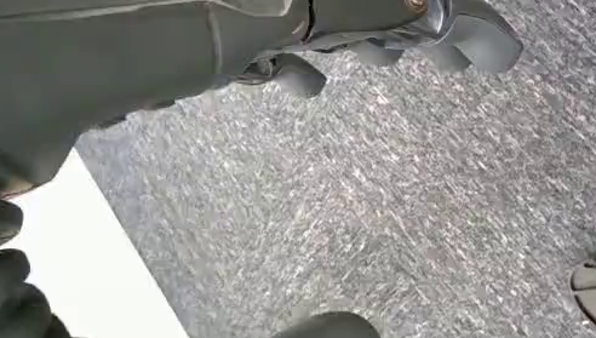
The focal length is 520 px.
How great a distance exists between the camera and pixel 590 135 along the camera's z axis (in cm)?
55.0

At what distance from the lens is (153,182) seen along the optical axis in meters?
1.244

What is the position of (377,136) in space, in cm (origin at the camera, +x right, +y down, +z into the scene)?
(12.0, -4.9, 77.0)

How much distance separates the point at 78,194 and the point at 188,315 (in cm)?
44.8

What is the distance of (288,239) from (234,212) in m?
0.152

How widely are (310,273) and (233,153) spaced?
275 millimetres

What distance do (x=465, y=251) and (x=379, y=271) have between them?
0.163 metres

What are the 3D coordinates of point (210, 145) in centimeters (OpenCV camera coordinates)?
(-16.7, -4.4, 107.0)

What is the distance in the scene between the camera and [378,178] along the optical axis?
78.1cm

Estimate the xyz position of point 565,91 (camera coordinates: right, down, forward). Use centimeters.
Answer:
(30.9, -9.1, 56.4)

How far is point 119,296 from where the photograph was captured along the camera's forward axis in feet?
4.313

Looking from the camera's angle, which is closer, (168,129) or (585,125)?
(585,125)

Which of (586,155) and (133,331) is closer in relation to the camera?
(586,155)

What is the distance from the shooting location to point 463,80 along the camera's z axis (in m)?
0.657

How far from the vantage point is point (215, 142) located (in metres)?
1.059

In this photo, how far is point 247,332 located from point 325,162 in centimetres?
43.9

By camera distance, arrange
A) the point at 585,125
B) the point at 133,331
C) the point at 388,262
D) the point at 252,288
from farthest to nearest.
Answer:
the point at 133,331
the point at 252,288
the point at 388,262
the point at 585,125

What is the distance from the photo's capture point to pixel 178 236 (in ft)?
3.954

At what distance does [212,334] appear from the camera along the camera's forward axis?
1.175 m

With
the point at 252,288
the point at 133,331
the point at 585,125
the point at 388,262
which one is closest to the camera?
the point at 585,125

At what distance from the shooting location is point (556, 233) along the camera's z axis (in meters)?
0.593

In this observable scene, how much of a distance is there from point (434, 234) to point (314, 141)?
0.259m

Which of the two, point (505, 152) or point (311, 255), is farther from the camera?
point (311, 255)
